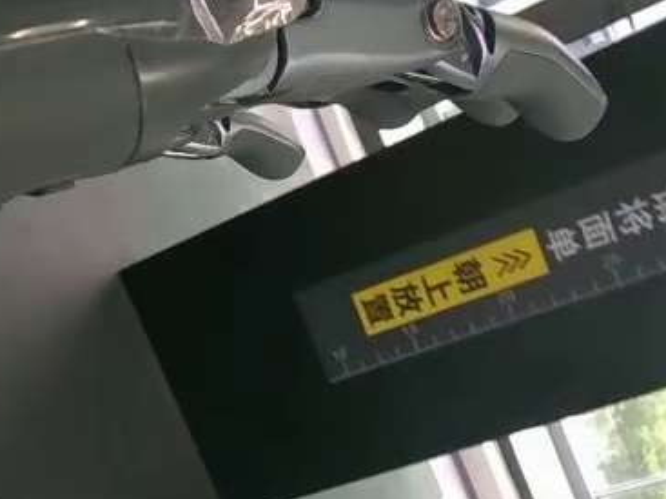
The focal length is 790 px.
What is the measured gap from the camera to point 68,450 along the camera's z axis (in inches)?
14.44

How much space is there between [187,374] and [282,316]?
0.07 metres

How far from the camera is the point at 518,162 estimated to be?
1.150ft

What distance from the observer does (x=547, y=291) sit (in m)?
0.35

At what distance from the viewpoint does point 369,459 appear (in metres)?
0.40

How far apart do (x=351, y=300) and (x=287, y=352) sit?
0.05 meters

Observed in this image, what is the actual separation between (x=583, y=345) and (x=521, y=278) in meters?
0.04

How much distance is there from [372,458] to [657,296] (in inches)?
6.46

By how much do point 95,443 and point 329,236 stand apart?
0.15 meters

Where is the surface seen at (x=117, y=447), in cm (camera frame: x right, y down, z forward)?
(-10.7, 9.9, 39.3)

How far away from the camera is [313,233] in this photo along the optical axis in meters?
0.39

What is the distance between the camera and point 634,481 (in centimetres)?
318.6

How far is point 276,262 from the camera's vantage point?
0.40 meters

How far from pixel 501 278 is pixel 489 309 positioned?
1.6cm

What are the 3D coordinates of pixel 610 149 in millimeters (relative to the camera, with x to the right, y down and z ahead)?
(121, -43, 334)

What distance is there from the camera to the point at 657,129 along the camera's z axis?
1.069 feet

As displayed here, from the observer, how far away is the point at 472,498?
340.8 centimetres

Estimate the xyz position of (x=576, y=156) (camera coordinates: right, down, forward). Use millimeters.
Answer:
(107, -41, 340)
